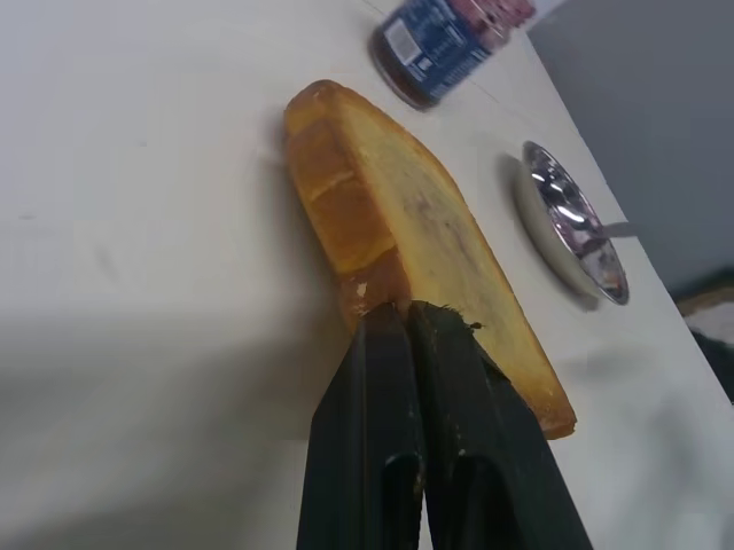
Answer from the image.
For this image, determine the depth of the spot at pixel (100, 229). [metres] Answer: around 0.103 metres
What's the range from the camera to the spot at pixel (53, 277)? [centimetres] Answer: around 9.2 centimetres
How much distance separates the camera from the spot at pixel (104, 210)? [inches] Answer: around 4.2 inches
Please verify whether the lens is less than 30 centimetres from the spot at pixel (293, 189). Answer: yes
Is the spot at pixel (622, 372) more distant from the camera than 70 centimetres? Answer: no
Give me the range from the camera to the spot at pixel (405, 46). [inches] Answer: around 9.8 inches
